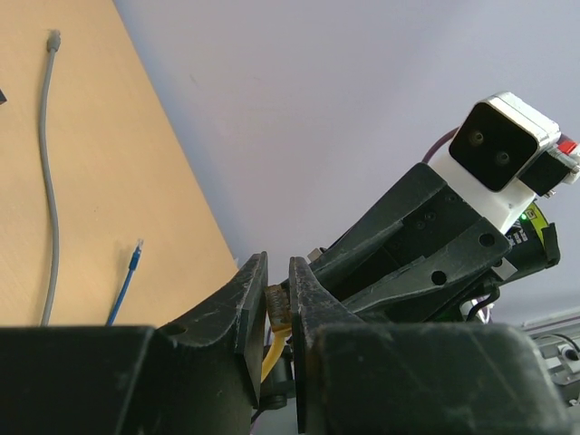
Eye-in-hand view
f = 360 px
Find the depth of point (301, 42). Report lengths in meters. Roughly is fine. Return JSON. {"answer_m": 0.69}
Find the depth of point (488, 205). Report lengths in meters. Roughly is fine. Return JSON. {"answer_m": 0.21}
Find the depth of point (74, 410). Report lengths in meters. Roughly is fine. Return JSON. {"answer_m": 0.03}
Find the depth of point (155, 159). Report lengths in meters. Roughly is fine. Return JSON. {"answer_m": 0.65}
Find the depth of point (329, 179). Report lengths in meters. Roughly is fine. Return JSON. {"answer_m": 0.76}
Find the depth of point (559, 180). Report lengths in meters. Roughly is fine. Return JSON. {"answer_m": 0.19}
